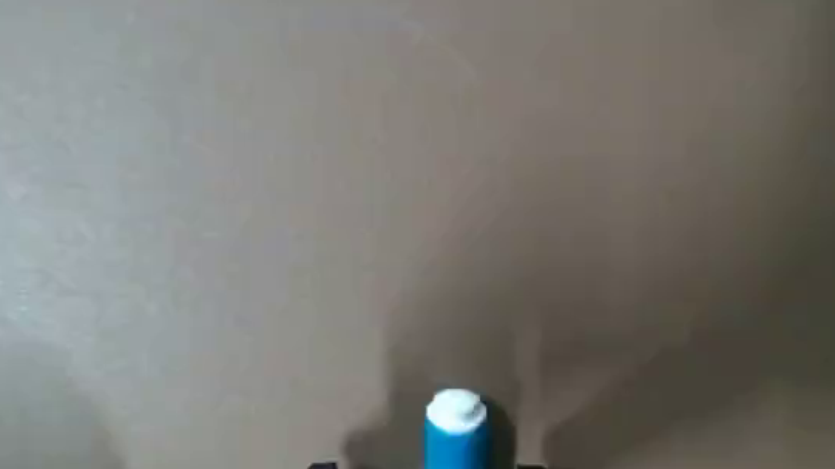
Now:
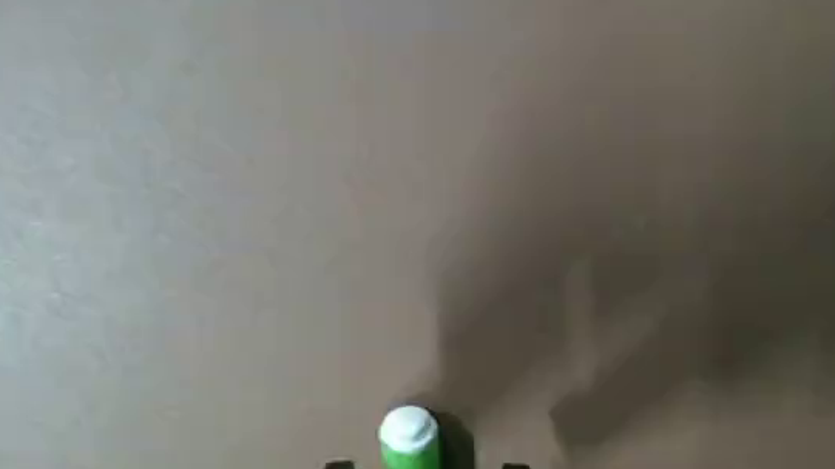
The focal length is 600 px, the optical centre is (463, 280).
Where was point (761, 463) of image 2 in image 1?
out of view
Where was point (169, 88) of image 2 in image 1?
[729, 257]
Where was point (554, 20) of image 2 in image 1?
out of view
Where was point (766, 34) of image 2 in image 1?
out of view
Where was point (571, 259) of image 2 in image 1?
out of view
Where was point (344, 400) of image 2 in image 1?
out of view
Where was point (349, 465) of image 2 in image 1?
on the gripper
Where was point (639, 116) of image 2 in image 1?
out of view
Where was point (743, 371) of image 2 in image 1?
out of view
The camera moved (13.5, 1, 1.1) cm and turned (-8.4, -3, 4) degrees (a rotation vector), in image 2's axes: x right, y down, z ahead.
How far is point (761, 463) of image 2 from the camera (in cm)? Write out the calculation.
In image 1: out of view, so can't triangulate
Depth by eye ≈ 17.4 cm
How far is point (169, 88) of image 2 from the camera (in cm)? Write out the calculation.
In image 1: (729, 257)
Lens distortion: small
Corrected for the turn = (729, 257) rotated by (8.4, 3, -4) degrees = (768, 145)
Disparity in x = 768 - 169 = 599 px
Pixels from centre = 768 - 463 = 305 px
Depth = (focal length * move right - pixels from centre * move ahead) / disparity = (600 * 13.5 - 305 * 1.1) / 599 = (8100 - 335.5) / 599 = 7764.5 / 599 = 13.0 cm
